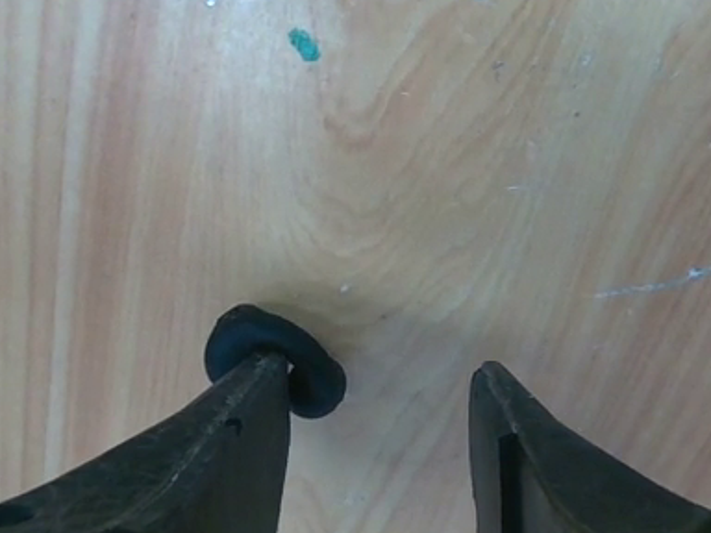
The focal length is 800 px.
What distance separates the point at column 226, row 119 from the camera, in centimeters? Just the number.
14.4
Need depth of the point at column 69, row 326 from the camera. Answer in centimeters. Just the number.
16.9
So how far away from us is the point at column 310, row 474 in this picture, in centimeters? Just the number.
17.5
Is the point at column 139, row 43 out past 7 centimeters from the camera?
yes
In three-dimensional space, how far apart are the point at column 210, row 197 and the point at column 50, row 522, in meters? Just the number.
0.086
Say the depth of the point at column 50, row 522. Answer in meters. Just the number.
0.073
